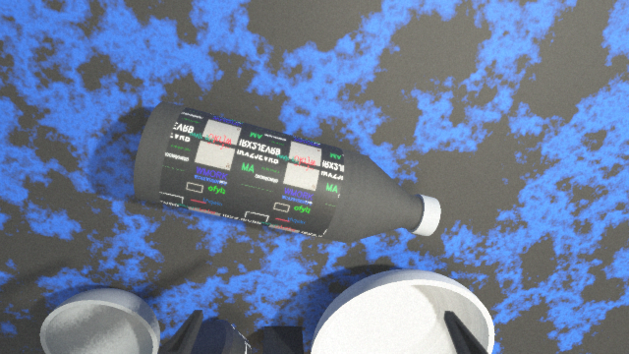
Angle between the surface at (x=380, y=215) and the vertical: 63 degrees
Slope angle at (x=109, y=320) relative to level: 0 degrees
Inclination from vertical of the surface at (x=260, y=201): 86 degrees
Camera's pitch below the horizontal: 67 degrees
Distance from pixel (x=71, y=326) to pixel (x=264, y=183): 239 mm
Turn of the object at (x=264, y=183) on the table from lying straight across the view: 17 degrees
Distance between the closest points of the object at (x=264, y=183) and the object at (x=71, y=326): 99 mm
